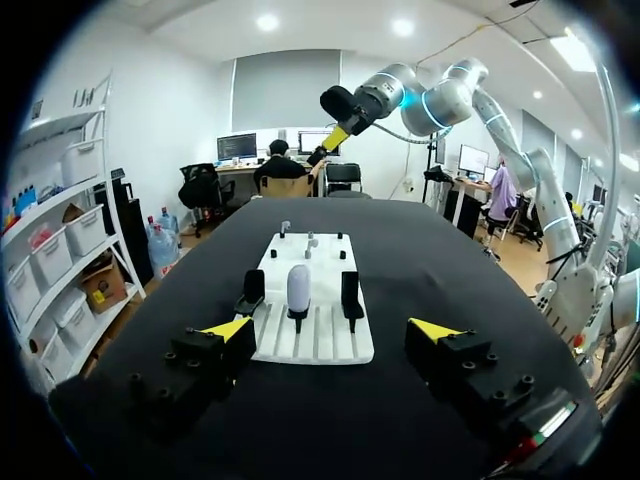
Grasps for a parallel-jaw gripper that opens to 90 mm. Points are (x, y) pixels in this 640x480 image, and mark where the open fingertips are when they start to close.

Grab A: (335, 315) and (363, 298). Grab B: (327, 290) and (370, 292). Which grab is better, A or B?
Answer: B

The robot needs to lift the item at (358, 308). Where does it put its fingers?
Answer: [[330, 305], [370, 307]]

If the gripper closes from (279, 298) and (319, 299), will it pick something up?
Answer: Yes

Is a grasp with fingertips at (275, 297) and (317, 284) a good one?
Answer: Yes

